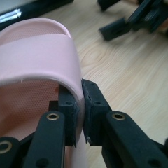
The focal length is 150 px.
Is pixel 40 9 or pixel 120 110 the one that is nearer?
pixel 120 110

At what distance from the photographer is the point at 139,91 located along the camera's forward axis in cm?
20.7

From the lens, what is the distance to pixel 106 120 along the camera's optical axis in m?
0.072

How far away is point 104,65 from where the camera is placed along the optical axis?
0.221 meters

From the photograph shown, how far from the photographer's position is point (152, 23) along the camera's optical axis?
0.699 ft

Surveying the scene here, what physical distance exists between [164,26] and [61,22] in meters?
0.162

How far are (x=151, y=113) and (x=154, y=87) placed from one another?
0.134 ft

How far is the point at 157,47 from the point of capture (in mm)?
274

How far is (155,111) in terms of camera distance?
19.4 cm

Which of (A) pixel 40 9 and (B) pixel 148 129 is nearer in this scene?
(B) pixel 148 129

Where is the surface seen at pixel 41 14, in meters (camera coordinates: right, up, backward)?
(-0.073, 0.119, -0.250)

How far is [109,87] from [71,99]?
124mm

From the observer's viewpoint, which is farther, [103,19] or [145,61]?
[103,19]

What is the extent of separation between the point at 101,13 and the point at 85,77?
0.169 m

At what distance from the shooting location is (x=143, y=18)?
0.719 ft

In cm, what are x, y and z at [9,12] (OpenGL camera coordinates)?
(-11.6, 11.2, -22.1)

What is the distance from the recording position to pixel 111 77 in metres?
0.210
